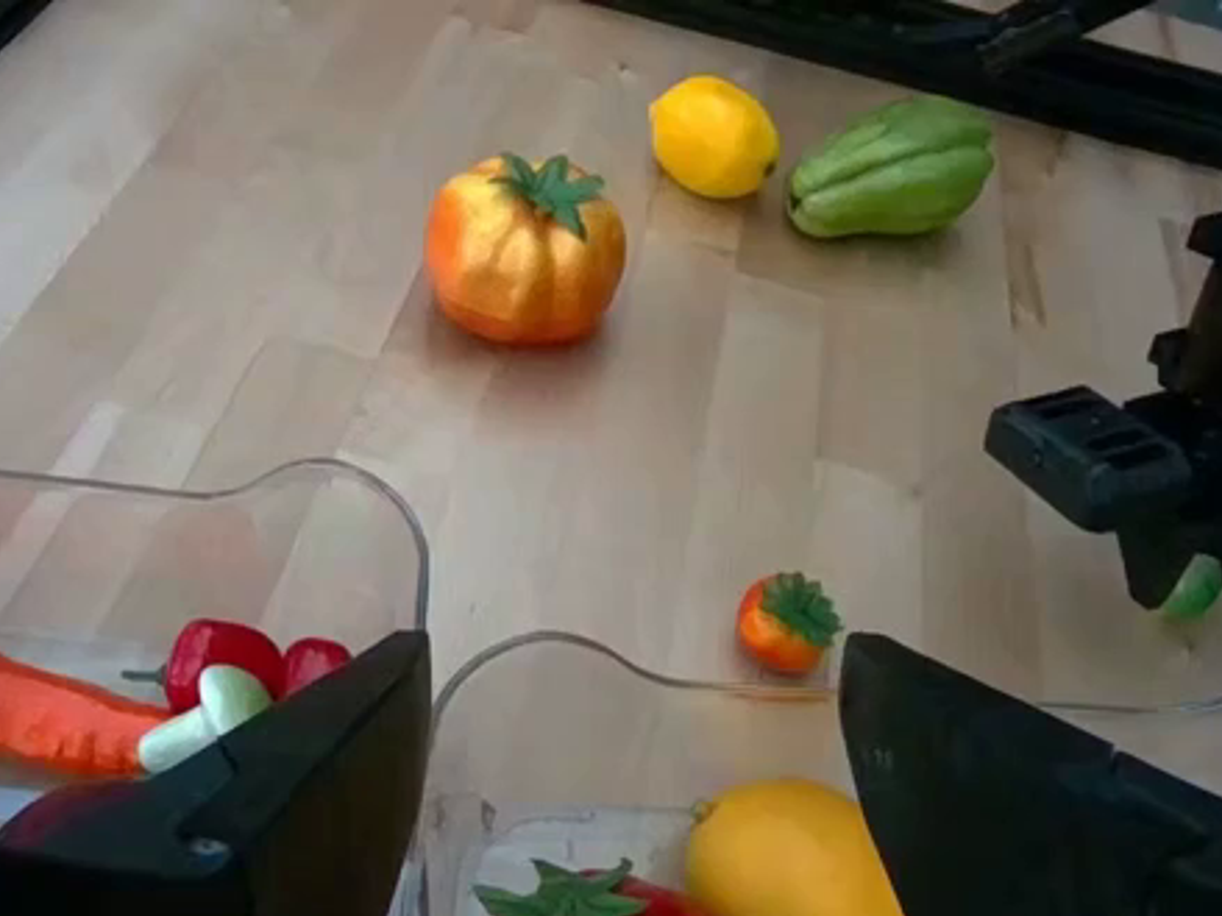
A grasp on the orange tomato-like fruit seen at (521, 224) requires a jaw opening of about 7.9 cm.
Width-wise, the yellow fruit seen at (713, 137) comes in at 6.1 cm.
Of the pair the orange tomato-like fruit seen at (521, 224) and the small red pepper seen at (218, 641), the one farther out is the orange tomato-like fruit.
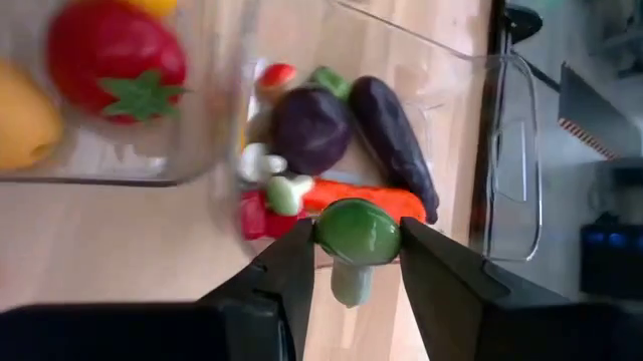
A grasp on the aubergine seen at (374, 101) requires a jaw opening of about 3.8 cm.
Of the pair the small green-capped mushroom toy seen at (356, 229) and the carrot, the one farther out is the carrot.
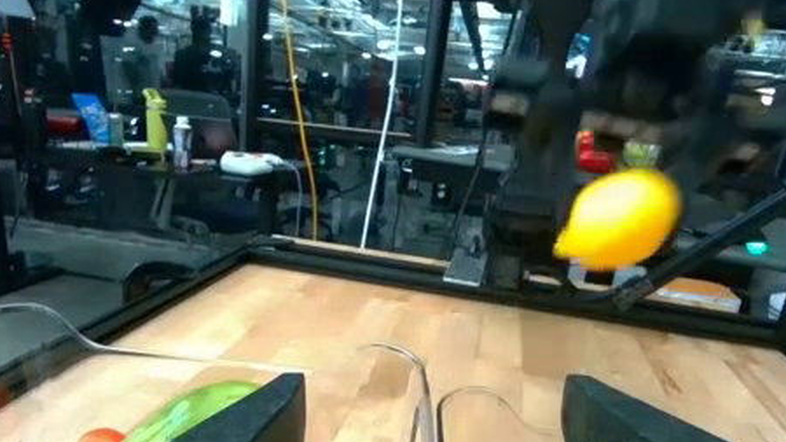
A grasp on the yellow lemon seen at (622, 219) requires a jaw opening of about 5.9 cm.
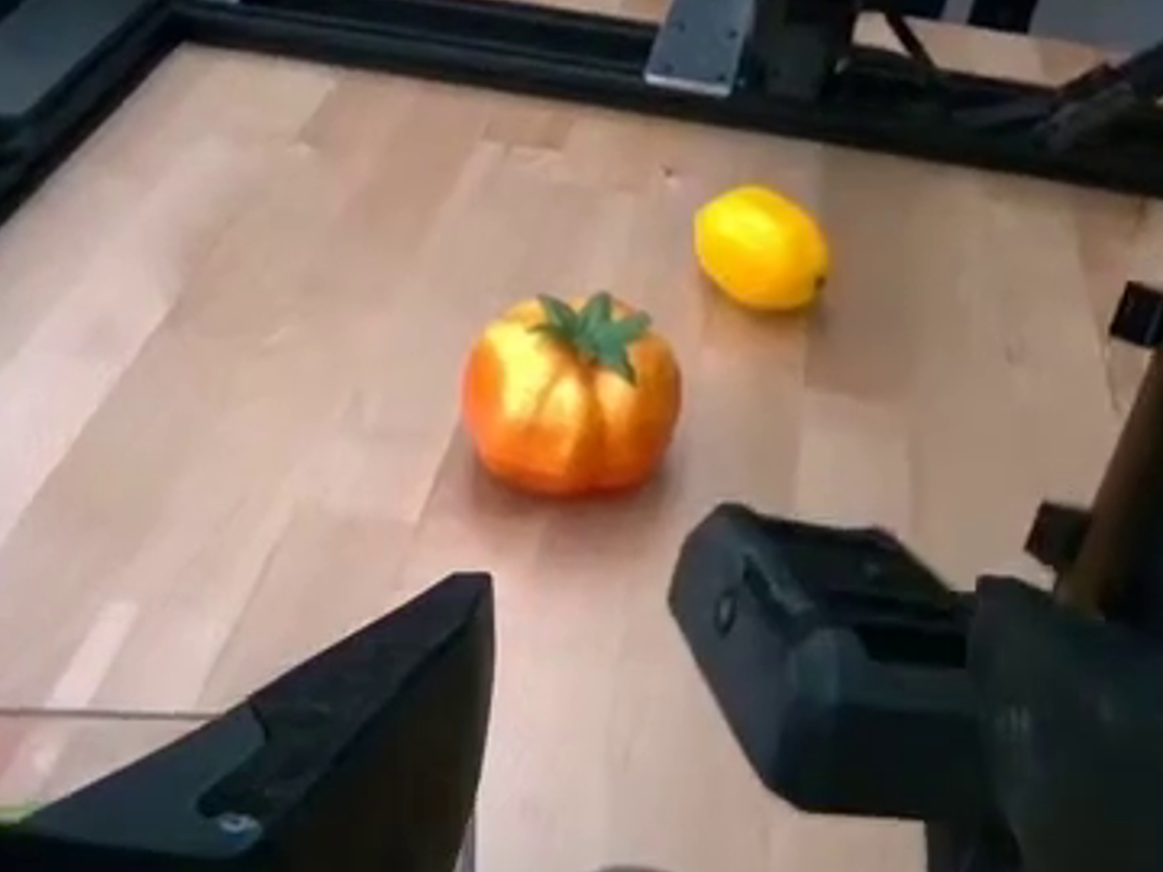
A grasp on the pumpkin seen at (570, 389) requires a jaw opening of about 7.9 cm.
